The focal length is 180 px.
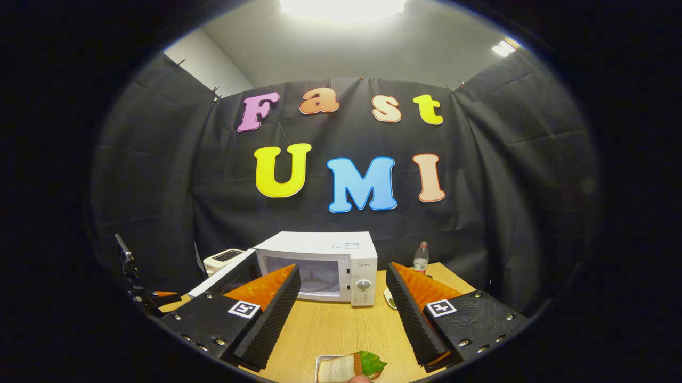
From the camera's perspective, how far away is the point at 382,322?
1.200 ft

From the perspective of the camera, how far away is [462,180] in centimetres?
82.4

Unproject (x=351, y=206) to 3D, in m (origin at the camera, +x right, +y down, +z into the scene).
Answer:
(0.046, 0.062, 0.850)

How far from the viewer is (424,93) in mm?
876

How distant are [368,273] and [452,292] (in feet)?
1.408

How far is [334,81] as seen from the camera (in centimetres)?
87.4

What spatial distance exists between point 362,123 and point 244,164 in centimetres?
70.2

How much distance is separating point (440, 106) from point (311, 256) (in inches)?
48.16

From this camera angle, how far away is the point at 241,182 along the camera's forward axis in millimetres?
820

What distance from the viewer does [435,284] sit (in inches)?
3.82

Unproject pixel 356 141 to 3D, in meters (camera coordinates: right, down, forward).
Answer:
(0.074, -0.324, 0.860)

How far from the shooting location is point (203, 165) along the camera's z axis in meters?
0.798

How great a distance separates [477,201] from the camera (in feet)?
2.540

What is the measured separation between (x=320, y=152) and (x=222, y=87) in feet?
5.894

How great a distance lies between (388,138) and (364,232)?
57.6 cm

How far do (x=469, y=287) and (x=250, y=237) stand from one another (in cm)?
111.3

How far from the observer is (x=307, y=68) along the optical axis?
1681 mm

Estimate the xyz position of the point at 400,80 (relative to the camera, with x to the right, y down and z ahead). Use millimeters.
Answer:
(403, -916, 891)
